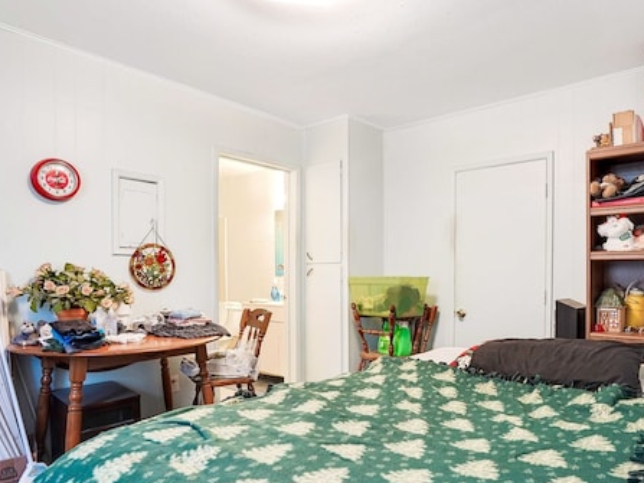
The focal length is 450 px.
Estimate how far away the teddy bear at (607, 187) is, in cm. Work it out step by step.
Opposite edges: (590, 196), (623, 179)
Actual size: about 23.6 cm
Size in the image = sqrt((623 - 590)^2 + (196 - 179)^2) = 37 px
Distance = focal length * actual size / size in the image = 450 * 23.6 / 37 = 287.0 cm
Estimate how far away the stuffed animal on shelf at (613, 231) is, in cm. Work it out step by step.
Opposite edges: (597, 229), (634, 229)
Actual size: about 23.2 cm
Size in the image = 634 - 597 = 37 px
Distance = focal length * actual size / size in the image = 450 * 23.2 / 37 = 282.2 cm
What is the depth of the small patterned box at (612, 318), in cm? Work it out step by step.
Opposite edges: (596, 319), (625, 319)
Actual size: about 18.2 cm
Size in the image = 625 - 596 = 29 px
Distance = focal length * actual size / size in the image = 450 * 18.2 / 29 = 282.4 cm
